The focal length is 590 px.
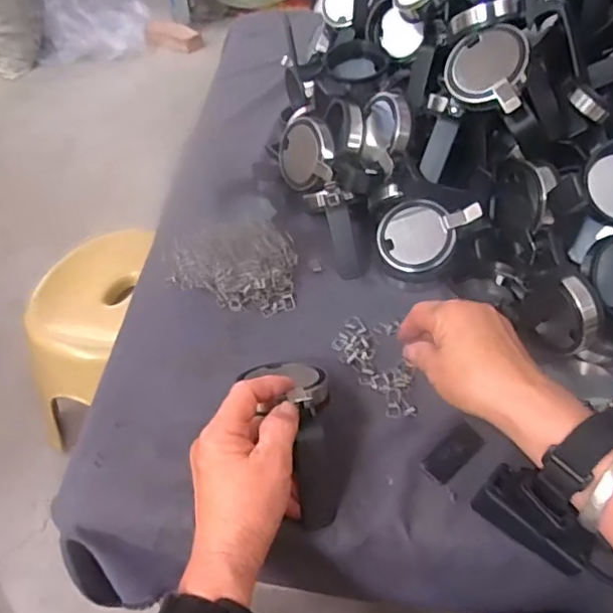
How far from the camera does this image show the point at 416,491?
412mm

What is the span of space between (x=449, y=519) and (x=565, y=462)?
0.10 metres

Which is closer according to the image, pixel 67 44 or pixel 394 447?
pixel 394 447

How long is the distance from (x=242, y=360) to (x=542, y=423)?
0.25 metres

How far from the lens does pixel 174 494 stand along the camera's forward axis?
1.364 ft

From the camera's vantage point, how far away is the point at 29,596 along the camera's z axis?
0.81 metres

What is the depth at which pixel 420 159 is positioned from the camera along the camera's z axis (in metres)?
0.56

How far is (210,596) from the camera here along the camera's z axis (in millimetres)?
309

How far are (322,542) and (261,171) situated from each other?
409mm

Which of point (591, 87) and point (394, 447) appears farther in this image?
point (591, 87)

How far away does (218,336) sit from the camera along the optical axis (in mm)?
522

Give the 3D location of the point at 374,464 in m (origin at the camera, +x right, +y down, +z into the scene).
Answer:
(0.050, 0.116, 0.426)

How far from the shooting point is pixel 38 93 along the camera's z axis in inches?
74.02

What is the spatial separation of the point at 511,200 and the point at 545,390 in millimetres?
253

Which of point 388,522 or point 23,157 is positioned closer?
point 388,522

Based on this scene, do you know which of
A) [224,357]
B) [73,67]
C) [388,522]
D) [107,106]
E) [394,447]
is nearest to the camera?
[388,522]

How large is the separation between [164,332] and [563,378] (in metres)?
0.35

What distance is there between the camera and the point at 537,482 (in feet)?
1.14

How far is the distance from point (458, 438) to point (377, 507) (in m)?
0.09

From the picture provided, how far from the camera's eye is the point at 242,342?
1.695 feet

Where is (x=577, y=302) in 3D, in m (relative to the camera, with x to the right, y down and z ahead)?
(0.207, -0.003, 0.456)

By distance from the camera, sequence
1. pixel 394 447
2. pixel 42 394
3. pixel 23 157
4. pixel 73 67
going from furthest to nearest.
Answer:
pixel 73 67, pixel 23 157, pixel 42 394, pixel 394 447

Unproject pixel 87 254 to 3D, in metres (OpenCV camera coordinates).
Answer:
(-0.355, -0.084, 0.951)
